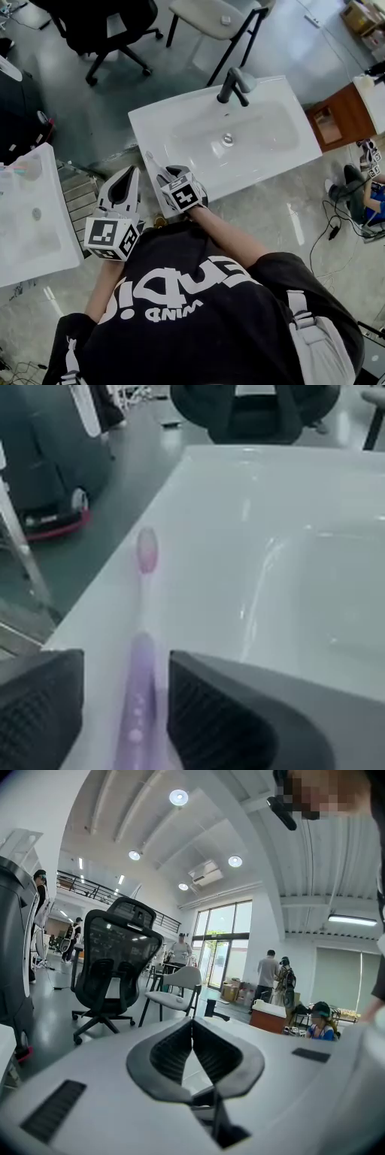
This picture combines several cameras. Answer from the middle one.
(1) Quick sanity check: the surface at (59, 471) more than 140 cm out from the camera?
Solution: No.
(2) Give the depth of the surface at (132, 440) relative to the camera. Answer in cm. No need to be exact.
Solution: About 177 cm.
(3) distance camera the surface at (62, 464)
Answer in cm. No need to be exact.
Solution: About 86 cm.
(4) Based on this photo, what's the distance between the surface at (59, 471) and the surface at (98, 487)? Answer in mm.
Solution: About 253 mm.
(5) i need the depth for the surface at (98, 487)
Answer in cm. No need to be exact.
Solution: About 111 cm.
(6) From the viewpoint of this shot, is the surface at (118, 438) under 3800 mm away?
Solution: Yes.
